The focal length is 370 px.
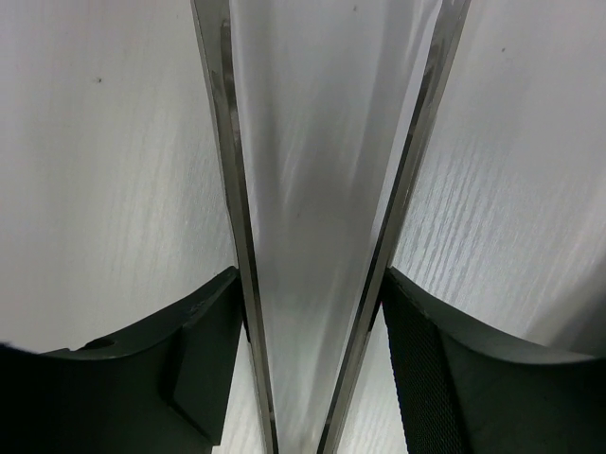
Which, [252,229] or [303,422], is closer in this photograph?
[252,229]

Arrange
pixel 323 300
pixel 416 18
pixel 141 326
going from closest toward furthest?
pixel 141 326 → pixel 416 18 → pixel 323 300

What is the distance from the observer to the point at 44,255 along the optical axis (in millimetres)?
149

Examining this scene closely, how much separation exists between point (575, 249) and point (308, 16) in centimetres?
13.4

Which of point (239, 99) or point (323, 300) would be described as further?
point (323, 300)

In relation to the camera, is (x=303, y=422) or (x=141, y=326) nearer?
(x=141, y=326)

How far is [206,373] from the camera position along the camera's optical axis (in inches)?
3.88

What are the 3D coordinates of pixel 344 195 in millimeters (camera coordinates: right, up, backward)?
(14, 12, -140)

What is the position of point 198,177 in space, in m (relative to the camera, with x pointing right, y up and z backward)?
(-0.041, 0.019, -0.139)

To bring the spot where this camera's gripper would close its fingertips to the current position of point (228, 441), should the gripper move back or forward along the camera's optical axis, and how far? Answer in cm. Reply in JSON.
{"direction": "forward", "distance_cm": 2.4}

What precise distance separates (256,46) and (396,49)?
0.158 ft

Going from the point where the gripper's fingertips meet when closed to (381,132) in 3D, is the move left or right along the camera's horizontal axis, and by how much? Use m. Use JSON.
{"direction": "right", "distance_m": 0.026}

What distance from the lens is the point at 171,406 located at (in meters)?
0.075

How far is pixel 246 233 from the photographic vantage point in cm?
14.4

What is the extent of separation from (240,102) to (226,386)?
3.82 inches

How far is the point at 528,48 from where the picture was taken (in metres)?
0.125

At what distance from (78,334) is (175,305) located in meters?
0.087

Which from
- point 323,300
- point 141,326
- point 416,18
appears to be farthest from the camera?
point 323,300

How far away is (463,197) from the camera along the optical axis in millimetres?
140

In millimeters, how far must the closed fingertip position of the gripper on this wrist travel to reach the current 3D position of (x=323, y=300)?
12

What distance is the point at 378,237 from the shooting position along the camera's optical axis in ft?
0.474

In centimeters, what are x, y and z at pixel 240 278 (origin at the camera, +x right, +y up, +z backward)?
(-2.6, -1.9, -14.1)

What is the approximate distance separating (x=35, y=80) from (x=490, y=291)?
19.0 centimetres

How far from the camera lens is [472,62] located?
4.99 inches

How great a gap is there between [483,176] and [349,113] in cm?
5.5

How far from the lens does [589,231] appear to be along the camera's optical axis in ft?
0.467

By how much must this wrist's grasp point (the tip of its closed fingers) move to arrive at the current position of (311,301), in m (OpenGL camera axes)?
(0.000, -0.011, -0.003)
